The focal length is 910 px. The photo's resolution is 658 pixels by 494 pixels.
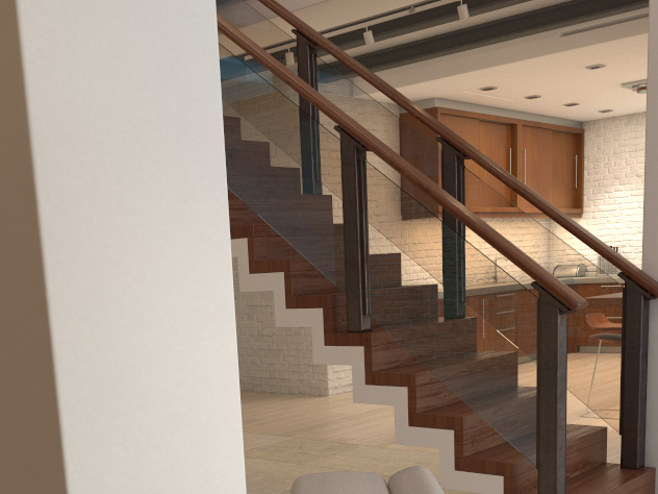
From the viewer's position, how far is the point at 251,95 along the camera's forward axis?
5.01 m

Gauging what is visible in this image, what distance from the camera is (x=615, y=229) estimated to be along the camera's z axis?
1196 cm

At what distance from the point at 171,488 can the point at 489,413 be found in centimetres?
266

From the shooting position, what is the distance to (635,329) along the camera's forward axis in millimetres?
4602

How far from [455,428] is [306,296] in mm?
1063

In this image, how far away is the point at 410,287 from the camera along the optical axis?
439 centimetres

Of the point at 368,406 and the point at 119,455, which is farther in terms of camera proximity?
the point at 368,406

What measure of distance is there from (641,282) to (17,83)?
368 cm

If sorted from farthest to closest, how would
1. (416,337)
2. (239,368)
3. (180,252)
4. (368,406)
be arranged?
(239,368) > (368,406) > (416,337) > (180,252)

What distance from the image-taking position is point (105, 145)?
5.36 ft

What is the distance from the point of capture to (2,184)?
5.16 ft

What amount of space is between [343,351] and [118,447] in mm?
3027

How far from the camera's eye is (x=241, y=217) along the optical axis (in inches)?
207

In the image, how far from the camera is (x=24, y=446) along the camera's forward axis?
1577 millimetres

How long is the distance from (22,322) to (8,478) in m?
0.31

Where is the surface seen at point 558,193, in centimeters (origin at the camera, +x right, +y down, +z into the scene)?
(279, -60, 1185)

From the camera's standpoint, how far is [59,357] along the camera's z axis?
1.52 metres

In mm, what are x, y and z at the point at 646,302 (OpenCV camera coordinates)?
(1536, 284, 4622)

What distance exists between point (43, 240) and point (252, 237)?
3.45m

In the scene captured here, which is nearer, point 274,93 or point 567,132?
point 274,93

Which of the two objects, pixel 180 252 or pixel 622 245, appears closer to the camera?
pixel 180 252

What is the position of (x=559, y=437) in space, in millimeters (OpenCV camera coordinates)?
(987, 804, 3895)

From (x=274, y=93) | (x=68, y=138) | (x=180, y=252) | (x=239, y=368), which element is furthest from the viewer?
(x=239, y=368)
